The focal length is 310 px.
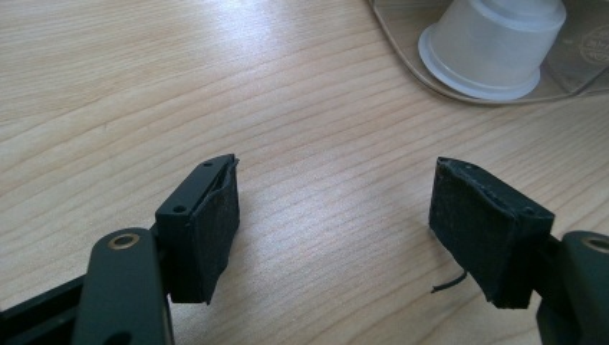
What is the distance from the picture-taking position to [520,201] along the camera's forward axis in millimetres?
66

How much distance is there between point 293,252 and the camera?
0.342 ft

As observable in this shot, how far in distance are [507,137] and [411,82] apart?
47mm

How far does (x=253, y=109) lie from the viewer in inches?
5.20

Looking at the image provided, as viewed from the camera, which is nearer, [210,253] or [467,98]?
[210,253]

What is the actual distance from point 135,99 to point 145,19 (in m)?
0.053

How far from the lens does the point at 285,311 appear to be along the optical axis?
0.313 ft

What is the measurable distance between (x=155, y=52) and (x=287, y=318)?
0.130 meters

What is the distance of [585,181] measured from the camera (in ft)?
0.398

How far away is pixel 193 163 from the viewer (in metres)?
0.119

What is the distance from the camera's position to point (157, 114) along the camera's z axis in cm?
12.9

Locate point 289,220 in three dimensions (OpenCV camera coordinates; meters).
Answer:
(-0.005, 0.017, 0.110)

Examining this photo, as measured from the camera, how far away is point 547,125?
0.134 metres

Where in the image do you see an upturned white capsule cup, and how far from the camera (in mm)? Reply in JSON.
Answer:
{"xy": [493, 43], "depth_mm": 123}

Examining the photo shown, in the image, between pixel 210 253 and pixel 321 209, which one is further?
pixel 321 209

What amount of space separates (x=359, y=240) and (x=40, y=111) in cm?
13.8

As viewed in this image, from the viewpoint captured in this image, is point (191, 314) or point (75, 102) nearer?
point (191, 314)

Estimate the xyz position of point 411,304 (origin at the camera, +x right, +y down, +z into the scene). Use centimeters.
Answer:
(3.4, 4.1, 9.8)
